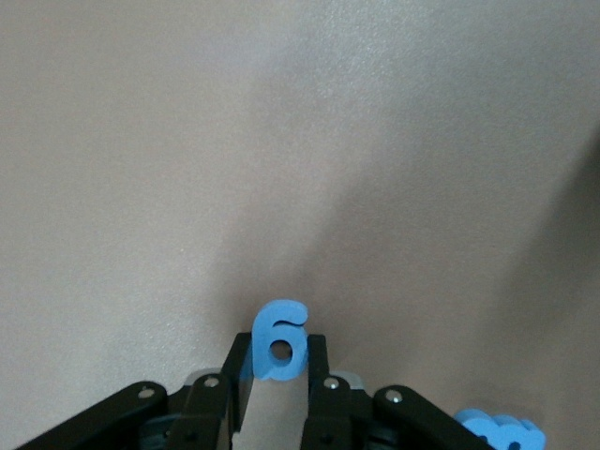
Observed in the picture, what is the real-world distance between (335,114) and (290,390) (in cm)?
12.1

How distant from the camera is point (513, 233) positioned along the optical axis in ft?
0.501

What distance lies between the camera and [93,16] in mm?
152

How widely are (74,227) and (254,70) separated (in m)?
0.103

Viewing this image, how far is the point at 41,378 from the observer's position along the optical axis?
163mm

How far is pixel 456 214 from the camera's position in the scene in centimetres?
15.3

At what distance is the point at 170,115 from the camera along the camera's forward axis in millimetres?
153

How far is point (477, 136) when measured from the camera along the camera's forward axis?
15.1cm

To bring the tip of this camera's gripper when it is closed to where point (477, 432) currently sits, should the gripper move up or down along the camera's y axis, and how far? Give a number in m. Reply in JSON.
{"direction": "down", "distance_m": 0.024}

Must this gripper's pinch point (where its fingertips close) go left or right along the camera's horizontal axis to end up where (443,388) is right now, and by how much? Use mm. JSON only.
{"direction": "right", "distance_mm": 72}

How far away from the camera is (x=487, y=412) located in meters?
0.158

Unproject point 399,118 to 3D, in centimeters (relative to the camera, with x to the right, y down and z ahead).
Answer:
(4.0, -4.6, 15.1)

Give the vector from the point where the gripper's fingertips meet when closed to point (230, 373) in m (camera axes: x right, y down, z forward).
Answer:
(-0.016, -0.011, -0.035)

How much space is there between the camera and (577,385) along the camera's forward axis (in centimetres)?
15.6

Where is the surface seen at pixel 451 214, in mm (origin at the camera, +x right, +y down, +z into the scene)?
(63, -6, 153)

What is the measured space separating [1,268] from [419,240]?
18.4 centimetres

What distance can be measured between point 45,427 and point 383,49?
8.80 inches

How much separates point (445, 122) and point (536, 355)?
0.354 feet

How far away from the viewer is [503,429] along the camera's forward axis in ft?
0.496

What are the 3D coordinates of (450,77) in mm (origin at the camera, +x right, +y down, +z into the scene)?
(61, -63, 149)

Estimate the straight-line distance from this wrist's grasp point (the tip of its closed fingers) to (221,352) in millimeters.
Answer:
27

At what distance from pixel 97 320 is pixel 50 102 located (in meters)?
0.096
